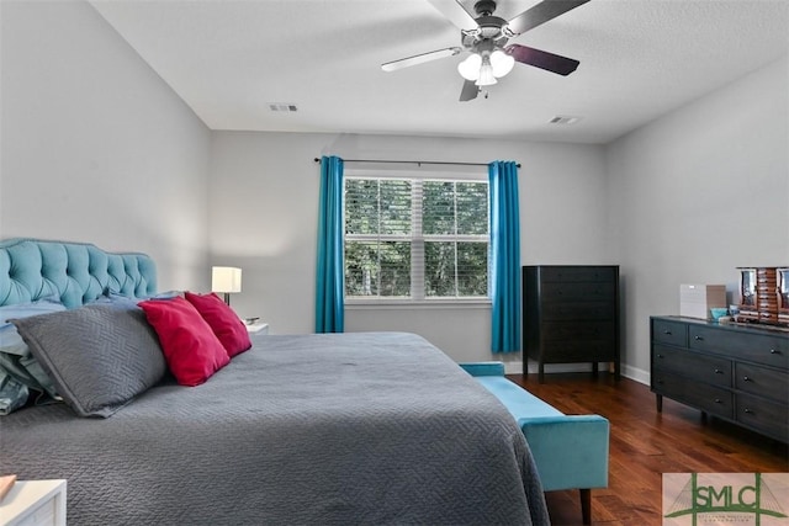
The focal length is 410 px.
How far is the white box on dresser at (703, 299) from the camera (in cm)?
312.7
